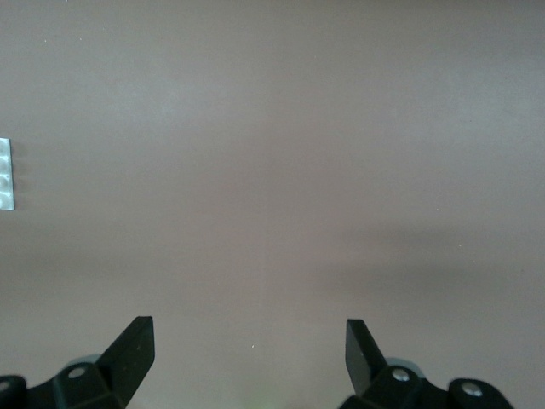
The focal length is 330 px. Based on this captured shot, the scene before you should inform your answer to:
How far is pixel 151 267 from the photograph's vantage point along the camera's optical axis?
1.981ft

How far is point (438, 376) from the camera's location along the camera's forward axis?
622mm

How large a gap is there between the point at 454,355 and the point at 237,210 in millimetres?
490

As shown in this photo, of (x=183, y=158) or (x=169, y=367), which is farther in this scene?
(x=169, y=367)

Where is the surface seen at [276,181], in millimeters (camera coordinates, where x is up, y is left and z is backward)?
(41, -3, -572)

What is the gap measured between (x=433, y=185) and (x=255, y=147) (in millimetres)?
313

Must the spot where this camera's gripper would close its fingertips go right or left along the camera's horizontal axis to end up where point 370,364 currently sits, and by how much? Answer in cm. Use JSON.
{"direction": "right", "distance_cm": 4.4}

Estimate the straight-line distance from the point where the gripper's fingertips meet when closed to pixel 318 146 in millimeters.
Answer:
436

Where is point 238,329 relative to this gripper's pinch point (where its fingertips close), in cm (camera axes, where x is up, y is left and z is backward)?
(-17.3, 5.7, -45.5)

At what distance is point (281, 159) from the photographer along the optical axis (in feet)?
1.856

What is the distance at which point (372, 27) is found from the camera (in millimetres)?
526

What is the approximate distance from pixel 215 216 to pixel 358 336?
0.479m

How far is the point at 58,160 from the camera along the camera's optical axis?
22.65 inches

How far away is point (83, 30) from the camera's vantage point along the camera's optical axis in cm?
53.8

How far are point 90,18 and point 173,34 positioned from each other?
138 millimetres

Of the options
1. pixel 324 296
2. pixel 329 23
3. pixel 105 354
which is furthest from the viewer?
pixel 324 296

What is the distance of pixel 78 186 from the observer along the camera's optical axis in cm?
58.2

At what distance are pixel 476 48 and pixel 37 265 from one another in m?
0.856

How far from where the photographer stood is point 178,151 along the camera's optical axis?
1.860 ft

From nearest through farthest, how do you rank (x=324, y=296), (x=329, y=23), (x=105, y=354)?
(x=105, y=354), (x=329, y=23), (x=324, y=296)

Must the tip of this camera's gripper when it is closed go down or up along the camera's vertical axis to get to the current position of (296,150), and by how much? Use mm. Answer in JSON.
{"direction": "up", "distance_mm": 154}

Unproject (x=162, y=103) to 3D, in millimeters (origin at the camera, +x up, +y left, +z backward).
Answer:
(173, 190, -555)

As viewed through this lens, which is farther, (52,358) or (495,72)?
(52,358)

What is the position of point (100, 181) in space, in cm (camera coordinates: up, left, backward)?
(4.2, 30.8, -58.0)

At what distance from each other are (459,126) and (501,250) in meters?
0.234

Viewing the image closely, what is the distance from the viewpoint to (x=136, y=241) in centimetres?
59.7
